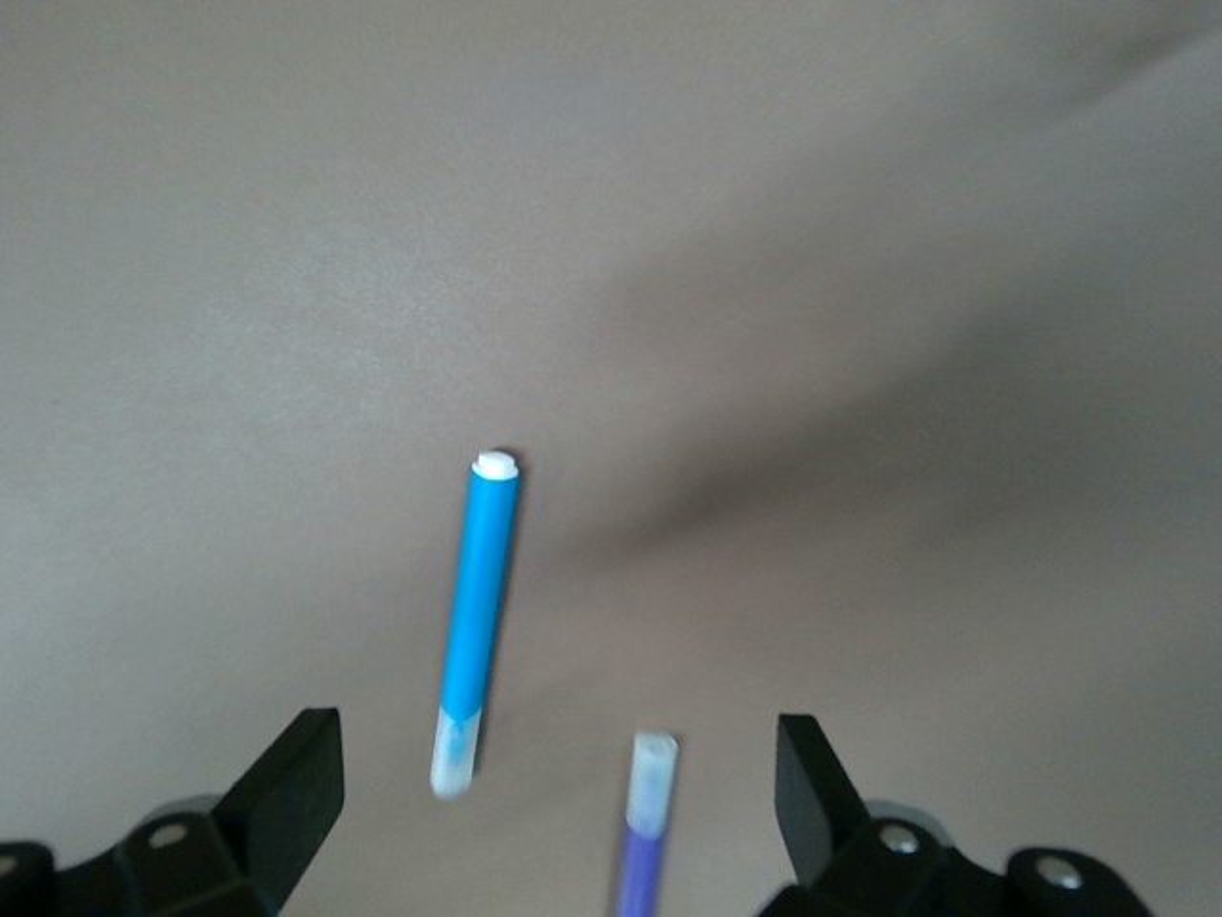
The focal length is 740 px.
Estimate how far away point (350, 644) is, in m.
0.274
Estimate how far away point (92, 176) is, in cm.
23.6
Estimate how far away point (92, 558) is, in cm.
27.1
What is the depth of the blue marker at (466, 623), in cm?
26.2
